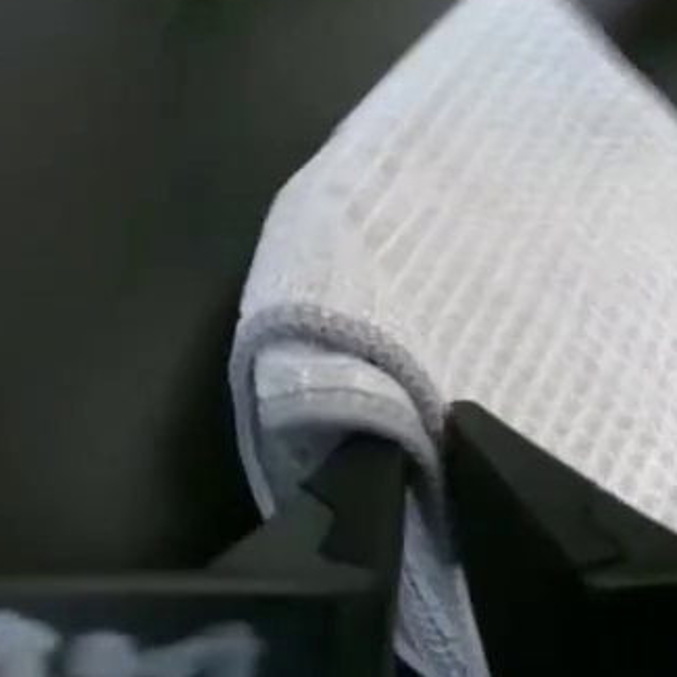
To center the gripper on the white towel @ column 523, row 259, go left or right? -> My answer: right.
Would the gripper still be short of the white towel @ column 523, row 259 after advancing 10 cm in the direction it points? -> no
